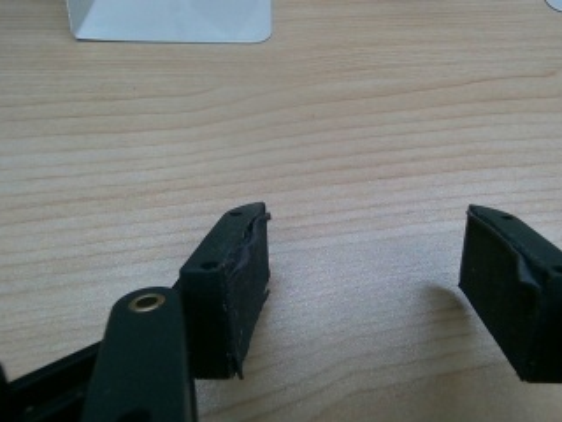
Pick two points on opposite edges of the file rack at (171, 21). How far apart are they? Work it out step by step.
True size ≈ 8.9 cm
Edge pixels: (69, 21), (271, 21)
Apparent size = 271 − 69 = 202 px
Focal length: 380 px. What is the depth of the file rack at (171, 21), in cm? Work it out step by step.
Depth = focal length × true size / apparent size = 380 × 8.9 / 202 = 16.7 cm
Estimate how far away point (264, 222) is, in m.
0.09
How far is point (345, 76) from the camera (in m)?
0.17
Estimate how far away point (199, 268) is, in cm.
6.6
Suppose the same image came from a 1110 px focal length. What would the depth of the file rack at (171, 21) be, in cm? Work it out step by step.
Depth = focal length × true size / apparent size = 1110 × 8.9 / 202 = 48.9 cm
